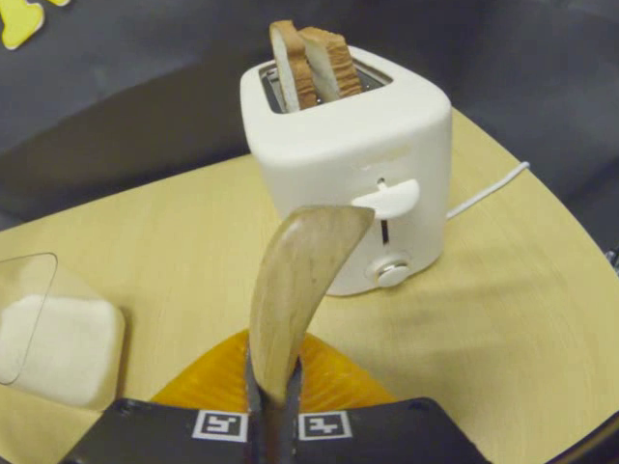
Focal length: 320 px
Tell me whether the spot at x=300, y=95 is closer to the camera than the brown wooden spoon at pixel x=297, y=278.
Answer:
no
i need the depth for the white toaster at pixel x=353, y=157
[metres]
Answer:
about 0.155m
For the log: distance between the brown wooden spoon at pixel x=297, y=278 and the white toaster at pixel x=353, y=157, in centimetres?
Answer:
about 8.9cm
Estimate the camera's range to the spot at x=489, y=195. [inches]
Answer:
about 11.4in
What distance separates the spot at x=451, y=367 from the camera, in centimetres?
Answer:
about 18.9cm
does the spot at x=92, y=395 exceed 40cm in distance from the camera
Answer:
no
